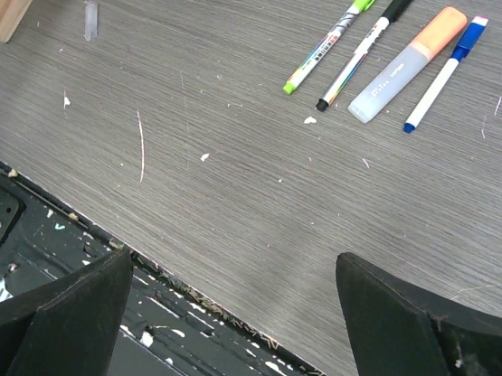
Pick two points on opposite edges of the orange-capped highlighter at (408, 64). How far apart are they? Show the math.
Actual size ≈ 2.3 cm
Edge pixels: (398, 54), (417, 73)
Size in the image = √((417 − 398)² + (73 − 54)²) = 27 px
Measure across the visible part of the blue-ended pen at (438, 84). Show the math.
Actual size ≈ 11.0 cm
Edge pixels: (408, 132), (483, 17)
Size in the image = √((483 − 408)² + (132 − 17)²) = 137 px
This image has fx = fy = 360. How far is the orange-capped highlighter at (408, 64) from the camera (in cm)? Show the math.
Depth = focal length × actual size ÷ size in the image = 360 × 2.3 ÷ 27 = 30.7 cm
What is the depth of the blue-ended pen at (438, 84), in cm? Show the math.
Depth = focal length × actual size ÷ size in the image = 360 × 11.0 ÷ 137 = 28.9 cm
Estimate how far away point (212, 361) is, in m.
0.318
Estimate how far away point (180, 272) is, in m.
0.339
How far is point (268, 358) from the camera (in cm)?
30.7
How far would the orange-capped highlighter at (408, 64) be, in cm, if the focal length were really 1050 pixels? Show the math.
Depth = focal length × actual size ÷ size in the image = 1050 × 2.3 ÷ 27 = 89.4 cm
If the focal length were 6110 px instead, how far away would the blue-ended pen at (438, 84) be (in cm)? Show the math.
Depth = focal length × actual size ÷ size in the image = 6110 × 11.0 ÷ 137 = 490.6 cm
